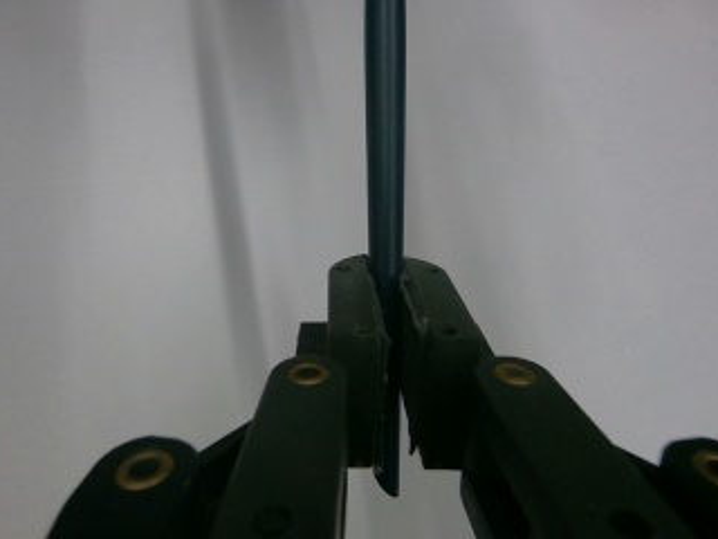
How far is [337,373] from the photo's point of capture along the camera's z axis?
2.74 inches

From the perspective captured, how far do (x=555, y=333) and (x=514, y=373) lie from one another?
100 mm

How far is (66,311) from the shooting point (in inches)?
5.20

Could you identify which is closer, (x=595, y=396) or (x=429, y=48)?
(x=595, y=396)

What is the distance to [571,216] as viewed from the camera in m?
0.179

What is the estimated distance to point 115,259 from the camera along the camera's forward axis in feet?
0.457

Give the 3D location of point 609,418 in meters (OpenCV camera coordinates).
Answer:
(0.079, 0.047, 0.157)

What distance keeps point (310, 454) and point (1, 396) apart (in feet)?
0.363

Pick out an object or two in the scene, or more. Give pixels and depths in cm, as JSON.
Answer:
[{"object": "brush handle", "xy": [384, 135], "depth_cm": 8.1}]

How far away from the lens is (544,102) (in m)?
0.194

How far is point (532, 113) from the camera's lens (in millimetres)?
191

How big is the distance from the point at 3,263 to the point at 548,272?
0.169 meters

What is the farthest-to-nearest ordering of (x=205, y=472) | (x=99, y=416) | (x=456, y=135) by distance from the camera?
(x=456, y=135) → (x=99, y=416) → (x=205, y=472)

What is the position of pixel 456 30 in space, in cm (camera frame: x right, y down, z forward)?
(3.9, -9.6, 19.7)

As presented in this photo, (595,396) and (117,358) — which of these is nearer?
(117,358)

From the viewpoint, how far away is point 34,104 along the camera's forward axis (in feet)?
0.488

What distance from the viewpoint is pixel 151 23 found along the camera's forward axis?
167mm

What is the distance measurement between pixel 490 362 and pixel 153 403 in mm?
96
